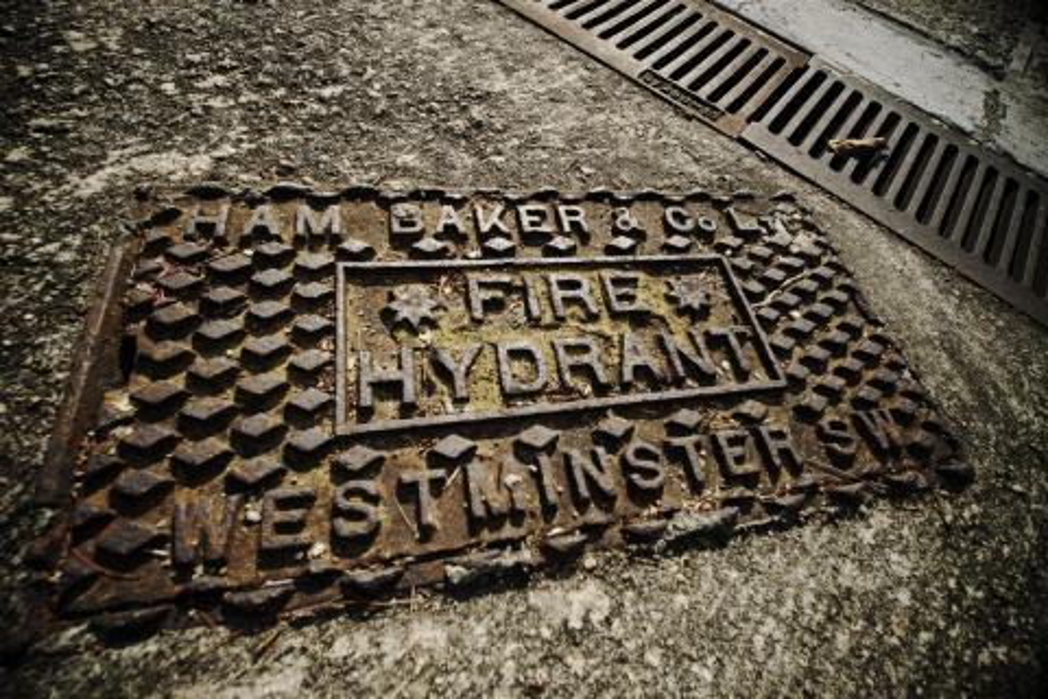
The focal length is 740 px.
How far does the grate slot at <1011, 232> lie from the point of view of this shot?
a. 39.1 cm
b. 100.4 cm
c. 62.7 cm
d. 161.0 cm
c. 62.7 cm
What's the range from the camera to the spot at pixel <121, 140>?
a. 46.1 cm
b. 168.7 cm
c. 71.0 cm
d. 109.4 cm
a. 46.1 cm
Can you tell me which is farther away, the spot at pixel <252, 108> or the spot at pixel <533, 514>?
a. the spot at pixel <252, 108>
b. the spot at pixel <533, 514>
a. the spot at pixel <252, 108>
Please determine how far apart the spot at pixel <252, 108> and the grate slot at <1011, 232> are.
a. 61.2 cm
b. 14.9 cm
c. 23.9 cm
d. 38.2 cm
a. 61.2 cm
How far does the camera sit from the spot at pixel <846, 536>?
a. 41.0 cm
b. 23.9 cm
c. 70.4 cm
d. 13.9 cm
a. 41.0 cm
